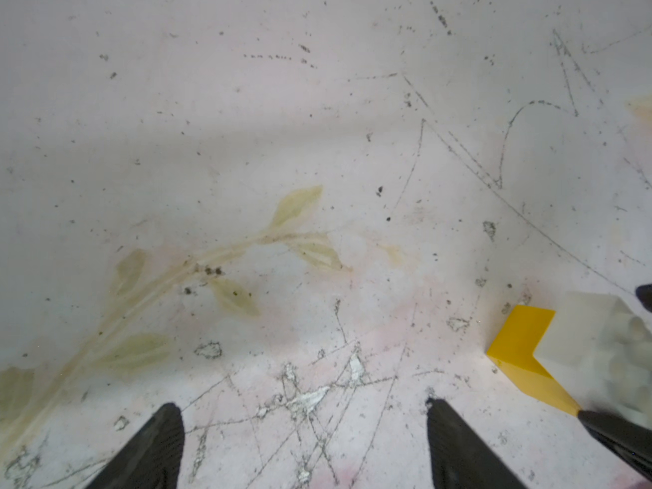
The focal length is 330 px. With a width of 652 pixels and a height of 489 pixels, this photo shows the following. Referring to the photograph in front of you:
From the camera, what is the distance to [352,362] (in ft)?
0.526

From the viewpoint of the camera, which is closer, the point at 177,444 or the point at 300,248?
the point at 177,444

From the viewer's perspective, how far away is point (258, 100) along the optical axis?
0.150 metres

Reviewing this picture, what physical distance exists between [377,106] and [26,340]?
17.7 cm

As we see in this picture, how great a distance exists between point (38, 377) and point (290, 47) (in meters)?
0.166

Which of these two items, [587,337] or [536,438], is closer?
[587,337]

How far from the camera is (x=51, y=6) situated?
12.6cm

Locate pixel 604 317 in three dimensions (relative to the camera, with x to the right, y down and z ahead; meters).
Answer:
(0.101, 0.025, 0.131)

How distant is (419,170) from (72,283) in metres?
0.162

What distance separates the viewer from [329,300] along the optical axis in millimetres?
158

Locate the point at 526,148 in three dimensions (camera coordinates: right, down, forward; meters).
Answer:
(0.113, -0.051, 0.196)

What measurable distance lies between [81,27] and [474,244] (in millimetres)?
204

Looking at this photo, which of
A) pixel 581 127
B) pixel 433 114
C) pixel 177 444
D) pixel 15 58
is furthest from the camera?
pixel 581 127

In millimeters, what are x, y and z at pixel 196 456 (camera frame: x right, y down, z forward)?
(-54, 81, 138)

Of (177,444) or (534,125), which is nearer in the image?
(177,444)

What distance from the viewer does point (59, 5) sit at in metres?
0.126

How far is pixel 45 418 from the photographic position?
0.122 meters

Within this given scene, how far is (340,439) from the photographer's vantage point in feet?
0.516

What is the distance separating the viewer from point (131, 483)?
0.069m

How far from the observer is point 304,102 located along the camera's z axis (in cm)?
15.7

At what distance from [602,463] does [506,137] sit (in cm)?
18.1

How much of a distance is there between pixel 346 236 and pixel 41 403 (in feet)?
0.449

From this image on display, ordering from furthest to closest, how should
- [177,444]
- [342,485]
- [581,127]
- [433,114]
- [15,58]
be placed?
[581,127], [433,114], [342,485], [15,58], [177,444]
